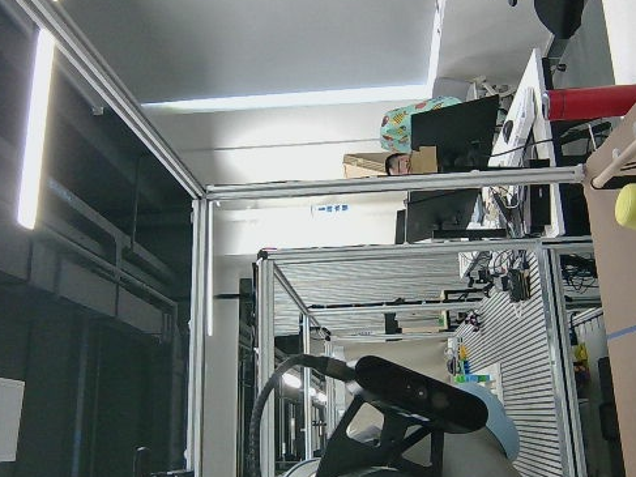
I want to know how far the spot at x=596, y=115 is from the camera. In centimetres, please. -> roughly 126.4 cm
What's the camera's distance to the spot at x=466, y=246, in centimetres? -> roughly 213.9 cm
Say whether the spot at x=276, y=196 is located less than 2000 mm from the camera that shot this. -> yes
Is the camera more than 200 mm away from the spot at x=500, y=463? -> yes
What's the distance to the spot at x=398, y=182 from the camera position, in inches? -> roughly 57.1 in
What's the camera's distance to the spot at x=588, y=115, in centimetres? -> roughly 126.1 cm
